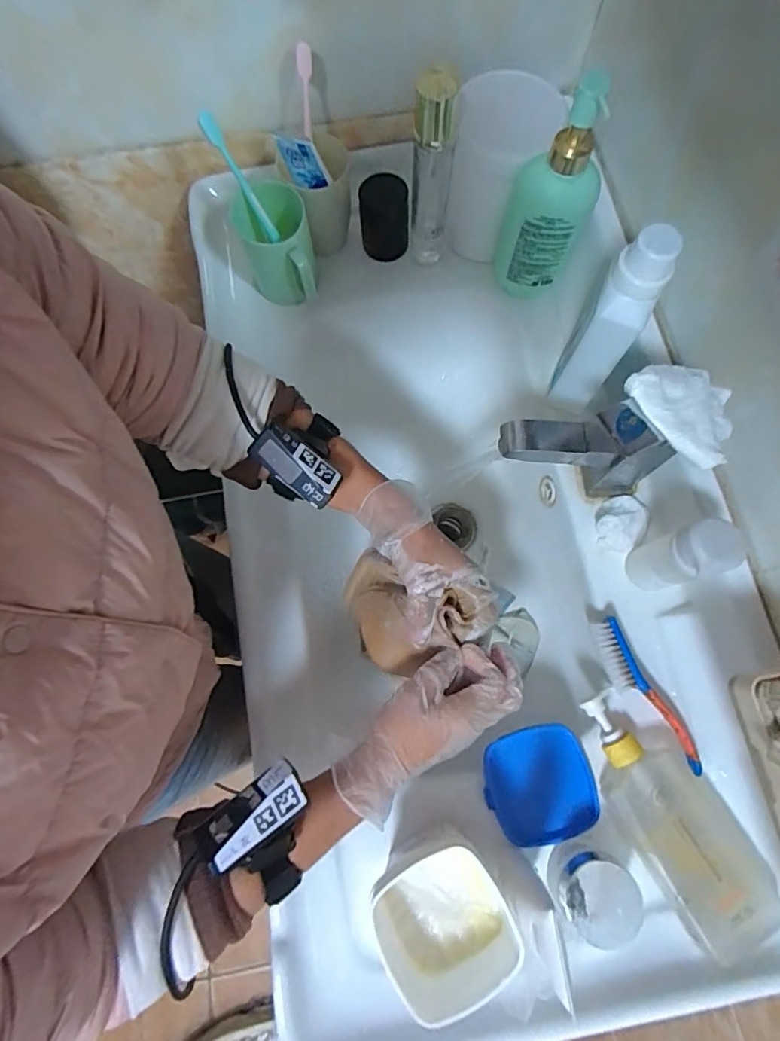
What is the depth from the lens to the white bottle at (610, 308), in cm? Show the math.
Edge pixels: (670, 225), (568, 403)
Actual size across the line of sight ~ 18.8 cm
Size in pixels = sqrt((670 - 568)**2 + (403 - 225)**2) = 205 px
Focal length ~ 500 px
Depth = focal length * actual size / size in pixels = 500 * 18.8 / 205 = 45.9 cm
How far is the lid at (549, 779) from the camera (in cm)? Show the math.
Edge pixels: (541, 724), (541, 847)
Actual size across the line of sight ~ 11.5 cm
Size in pixels = 847 - 724 = 123 px
Depth = focal length * actual size / size in pixels = 500 * 11.5 / 123 = 46.7 cm
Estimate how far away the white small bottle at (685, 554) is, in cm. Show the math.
Edge pixels: (627, 576), (743, 537)
Actual size across the line of sight ~ 10.9 cm
Size in pixels = sqrt((743 - 627)**2 + (576 - 537)**2) = 122 px
Depth = focal length * actual size / size in pixels = 500 * 10.9 / 122 = 44.7 cm
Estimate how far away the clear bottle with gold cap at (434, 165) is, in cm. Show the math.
Edge pixels: (439, 66), (424, 263)
Actual size across the line of sight ~ 21.3 cm
Size in pixels = sqrt((439 - 424)**2 + (263 - 66)**2) = 198 px
Depth = focal length * actual size / size in pixels = 500 * 21.3 / 198 = 53.8 cm
